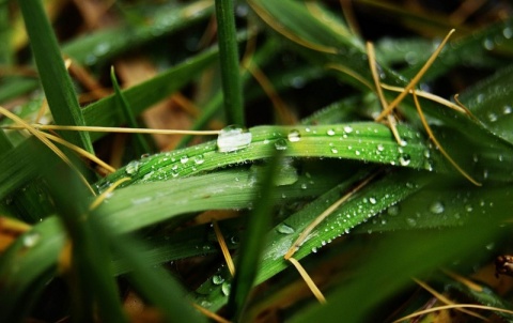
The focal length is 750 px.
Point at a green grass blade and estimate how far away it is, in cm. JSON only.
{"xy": [252, 241], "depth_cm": 10.5}
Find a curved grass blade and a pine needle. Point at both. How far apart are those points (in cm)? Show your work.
Curved grass blade: at (293, 144), depth ≈ 12.5 cm
Pine needle: at (439, 144), depth ≈ 13.5 cm
Difference in the image plane ≈ 2.7 cm
Depth difference = 13.5 - 12.5 = 1.0 cm
Total distance = sqrt(difference in the image plane^2 + depth difference^2) = sqrt(2.7^2 + 1.0^2) = 2.9 cm
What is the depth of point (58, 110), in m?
0.120
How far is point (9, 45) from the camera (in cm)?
17.0
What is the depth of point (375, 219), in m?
0.129
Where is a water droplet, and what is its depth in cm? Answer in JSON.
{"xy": [233, 139], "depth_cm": 12.6}
